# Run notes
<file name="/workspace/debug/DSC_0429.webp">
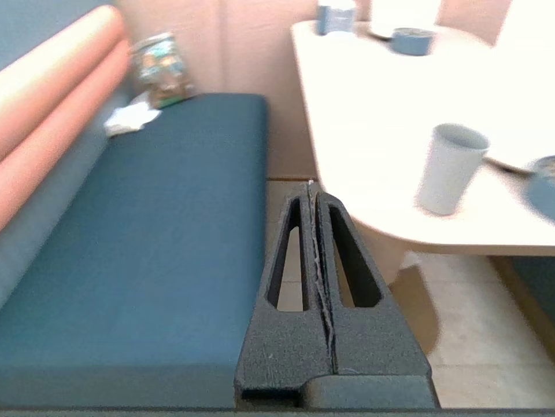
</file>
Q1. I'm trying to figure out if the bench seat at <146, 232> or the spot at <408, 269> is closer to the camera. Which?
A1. Pretty sure it's the bench seat at <146, 232>.

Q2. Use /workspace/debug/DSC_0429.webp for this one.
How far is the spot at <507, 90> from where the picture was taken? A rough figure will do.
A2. I'd estimate 598 millimetres.

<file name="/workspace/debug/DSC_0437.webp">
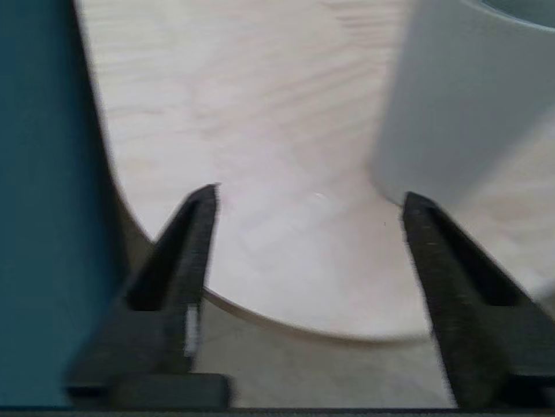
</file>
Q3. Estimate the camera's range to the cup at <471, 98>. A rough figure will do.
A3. Maybe 146 millimetres.

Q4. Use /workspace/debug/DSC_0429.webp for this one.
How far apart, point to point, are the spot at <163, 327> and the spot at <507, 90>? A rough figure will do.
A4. The distance is about 702 millimetres.

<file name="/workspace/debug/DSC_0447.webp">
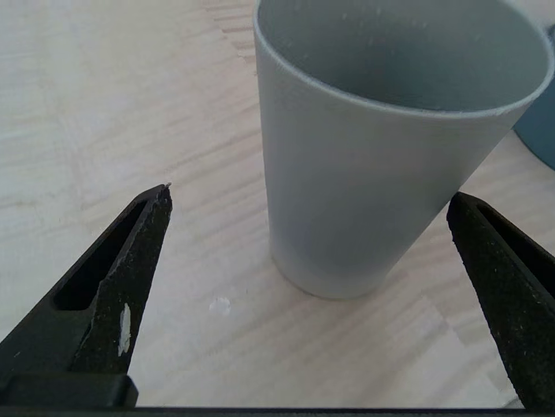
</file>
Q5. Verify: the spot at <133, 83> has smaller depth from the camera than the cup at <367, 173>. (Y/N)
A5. N

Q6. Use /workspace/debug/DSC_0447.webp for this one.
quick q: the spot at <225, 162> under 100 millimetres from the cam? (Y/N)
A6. N

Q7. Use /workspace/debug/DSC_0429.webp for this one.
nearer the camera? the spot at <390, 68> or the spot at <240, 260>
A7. The spot at <240, 260>, by the look of it.

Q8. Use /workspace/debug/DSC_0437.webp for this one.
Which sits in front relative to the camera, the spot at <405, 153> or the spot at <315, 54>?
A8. The spot at <405, 153> sits closer.

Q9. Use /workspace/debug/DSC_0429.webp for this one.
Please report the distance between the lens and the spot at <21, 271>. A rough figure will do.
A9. The depth is 748 millimetres.

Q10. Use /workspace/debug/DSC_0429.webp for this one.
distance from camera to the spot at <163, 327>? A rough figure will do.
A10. About 674 millimetres from the camera.

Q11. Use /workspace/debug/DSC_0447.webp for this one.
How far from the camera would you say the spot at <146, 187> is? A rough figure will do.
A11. Approximately 215 millimetres.

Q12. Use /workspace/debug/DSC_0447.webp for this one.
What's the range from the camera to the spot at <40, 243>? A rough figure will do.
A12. Close to 188 millimetres.

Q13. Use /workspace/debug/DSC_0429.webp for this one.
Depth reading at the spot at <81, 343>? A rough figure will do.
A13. Its depth is about 639 millimetres.

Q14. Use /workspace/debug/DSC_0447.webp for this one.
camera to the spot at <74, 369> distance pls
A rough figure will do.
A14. 67 millimetres from the camera.

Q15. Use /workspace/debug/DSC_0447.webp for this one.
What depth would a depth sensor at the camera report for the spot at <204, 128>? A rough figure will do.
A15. It's roughly 249 millimetres from the lens.

